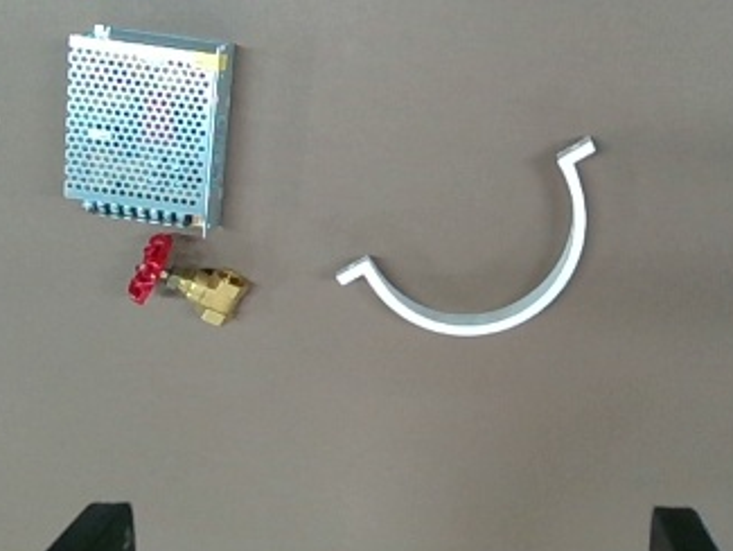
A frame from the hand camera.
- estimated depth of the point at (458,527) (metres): 0.684
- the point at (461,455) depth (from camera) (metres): 0.666
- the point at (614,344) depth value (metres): 0.627
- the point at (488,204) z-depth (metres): 0.610
